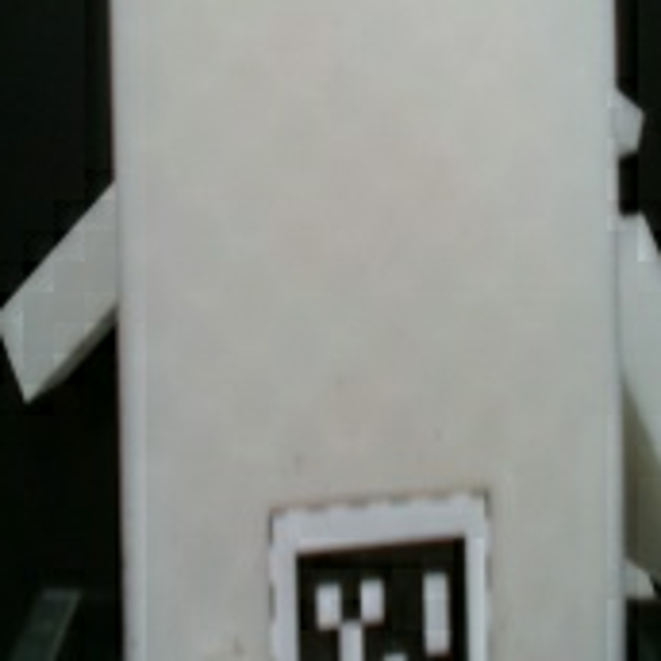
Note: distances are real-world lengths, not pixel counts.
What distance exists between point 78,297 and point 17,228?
0.050 m

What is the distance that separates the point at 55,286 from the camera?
0.697 feet

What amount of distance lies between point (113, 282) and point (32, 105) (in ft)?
0.206

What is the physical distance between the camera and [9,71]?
23.8cm

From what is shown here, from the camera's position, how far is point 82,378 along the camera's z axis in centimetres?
24.5

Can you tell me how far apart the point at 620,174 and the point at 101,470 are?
21.4cm

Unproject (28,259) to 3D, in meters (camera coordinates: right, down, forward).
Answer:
(-0.119, -0.016, 0.243)

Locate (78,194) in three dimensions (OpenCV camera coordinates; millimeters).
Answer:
(-99, -30, 240)

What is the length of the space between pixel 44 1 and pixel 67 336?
0.256 feet

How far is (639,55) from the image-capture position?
227 mm

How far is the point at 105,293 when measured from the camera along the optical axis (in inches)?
8.36

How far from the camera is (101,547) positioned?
24.9cm

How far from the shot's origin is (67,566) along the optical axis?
0.250m

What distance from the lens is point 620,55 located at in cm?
22.8

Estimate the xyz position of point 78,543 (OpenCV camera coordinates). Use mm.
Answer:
(-102, 49, 249)

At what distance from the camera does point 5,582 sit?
0.251m

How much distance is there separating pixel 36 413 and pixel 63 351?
44 millimetres
